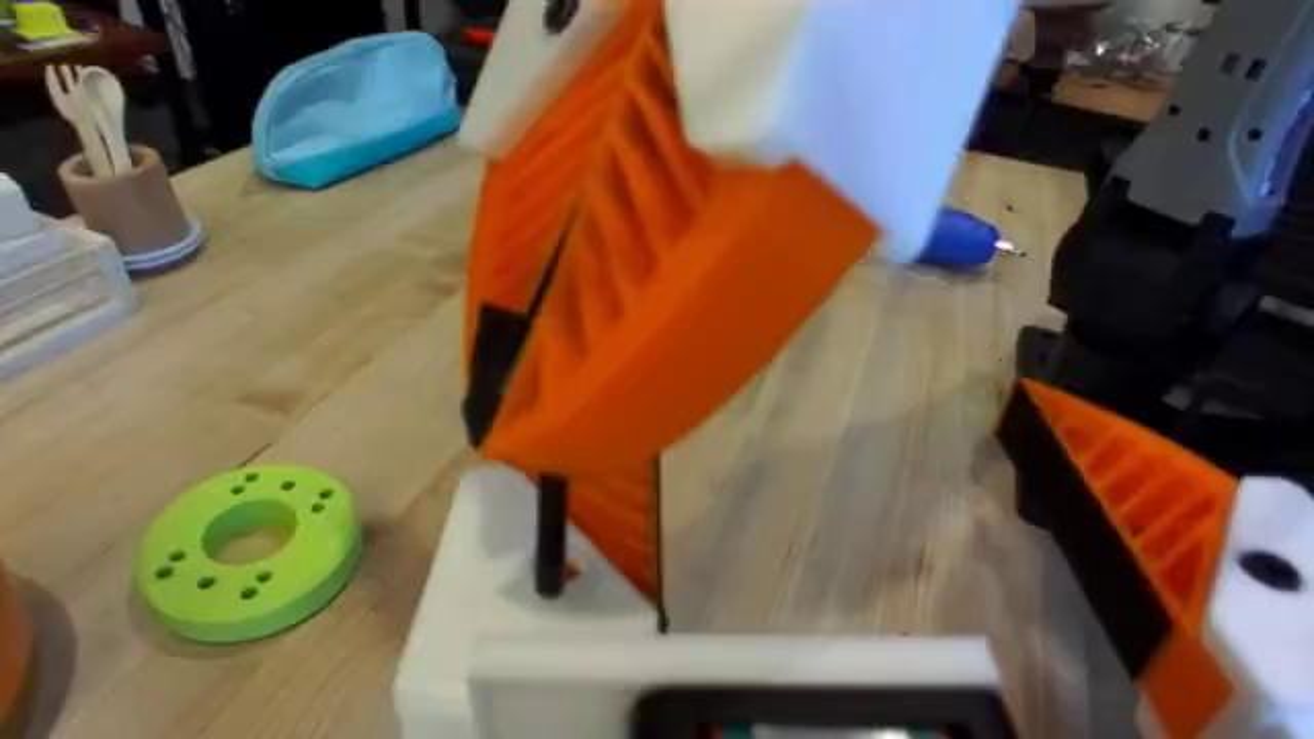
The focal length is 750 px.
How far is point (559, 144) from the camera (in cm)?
14.9
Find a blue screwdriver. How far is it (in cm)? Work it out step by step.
Pixel: (955, 235)
Edge pixels: (961, 272), (986, 222)
Apparent size = sqrt((986 - 961)**2 + (272 - 222)**2) = 56 px
Real size ~ 4.2 cm
Depth = focal length * real size / apparent size = 750 * 4.2 / 56 = 56.2 cm
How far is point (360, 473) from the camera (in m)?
0.386
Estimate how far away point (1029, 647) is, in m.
0.334
